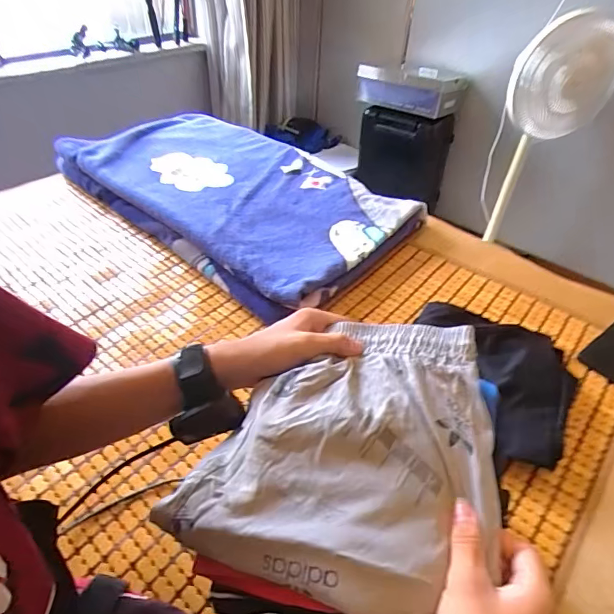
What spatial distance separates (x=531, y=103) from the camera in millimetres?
1492

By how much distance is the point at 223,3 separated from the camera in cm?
194.5

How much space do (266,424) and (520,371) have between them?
0.515 metres

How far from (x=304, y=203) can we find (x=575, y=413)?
704 millimetres

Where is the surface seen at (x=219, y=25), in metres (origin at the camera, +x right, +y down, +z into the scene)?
(-0.394, -1.268, 2.021)

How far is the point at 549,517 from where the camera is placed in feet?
1.939

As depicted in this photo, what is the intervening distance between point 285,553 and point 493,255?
863 millimetres

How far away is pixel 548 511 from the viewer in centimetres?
59.7

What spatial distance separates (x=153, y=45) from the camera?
6.558 feet

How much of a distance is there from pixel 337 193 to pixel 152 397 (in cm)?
77.0

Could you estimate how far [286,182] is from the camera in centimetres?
115.2

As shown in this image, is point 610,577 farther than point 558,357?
No

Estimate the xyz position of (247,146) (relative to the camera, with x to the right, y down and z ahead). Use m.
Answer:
(-0.167, -0.455, 1.270)

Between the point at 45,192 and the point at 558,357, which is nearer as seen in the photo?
the point at 558,357

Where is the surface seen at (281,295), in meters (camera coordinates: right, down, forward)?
(-0.047, -0.021, 0.831)

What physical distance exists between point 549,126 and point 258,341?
1502mm

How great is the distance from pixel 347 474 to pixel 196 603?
32.3 cm

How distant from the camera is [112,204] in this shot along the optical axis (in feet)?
3.631

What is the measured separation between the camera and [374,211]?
3.422 ft

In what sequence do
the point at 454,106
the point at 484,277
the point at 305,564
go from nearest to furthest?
the point at 305,564, the point at 484,277, the point at 454,106

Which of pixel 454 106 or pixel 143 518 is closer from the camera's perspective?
pixel 143 518

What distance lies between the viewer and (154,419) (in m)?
0.467

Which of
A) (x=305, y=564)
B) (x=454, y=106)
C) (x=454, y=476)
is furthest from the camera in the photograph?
(x=454, y=106)
